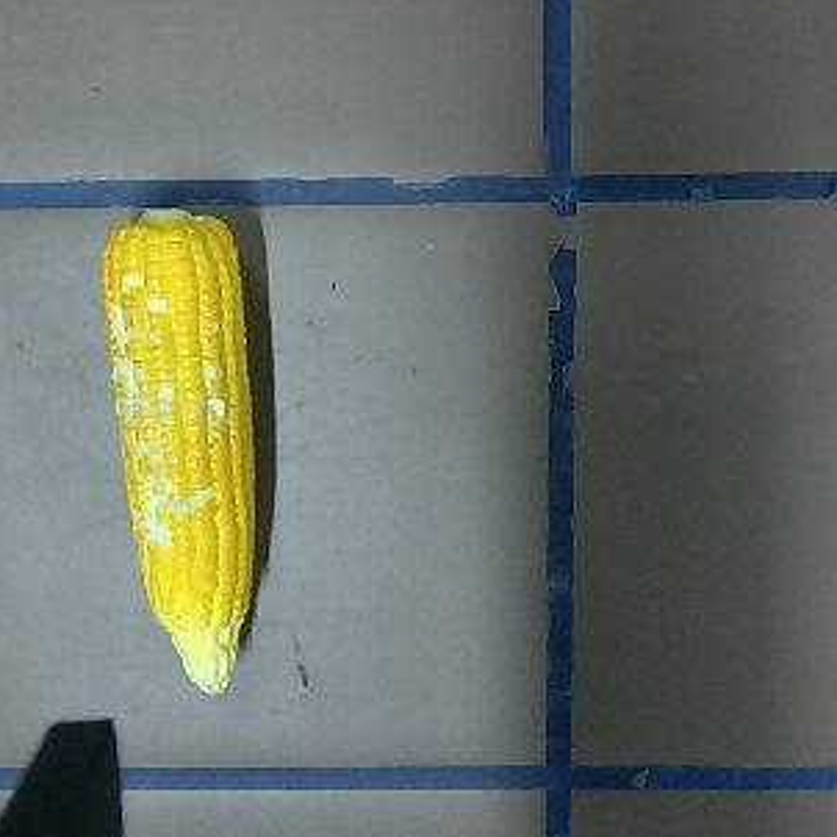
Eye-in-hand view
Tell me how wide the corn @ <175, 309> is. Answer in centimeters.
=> 4.5 cm
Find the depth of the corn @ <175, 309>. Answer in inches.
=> 17.3 in
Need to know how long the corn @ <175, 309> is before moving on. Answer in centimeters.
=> 18.2 cm
